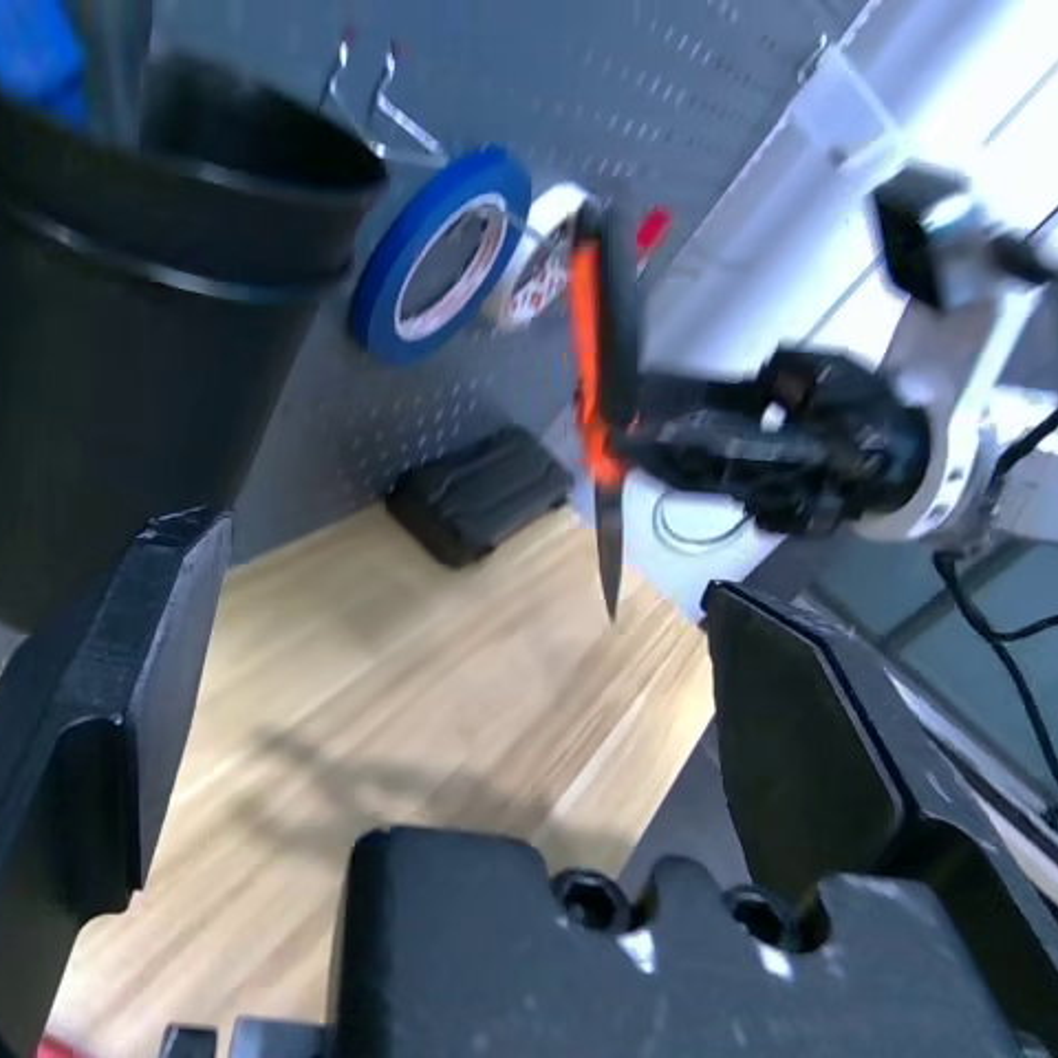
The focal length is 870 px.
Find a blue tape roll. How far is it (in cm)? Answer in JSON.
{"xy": [486, 181], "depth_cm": 39.8}
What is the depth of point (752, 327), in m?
0.924
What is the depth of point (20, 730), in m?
0.074
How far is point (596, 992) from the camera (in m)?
0.054
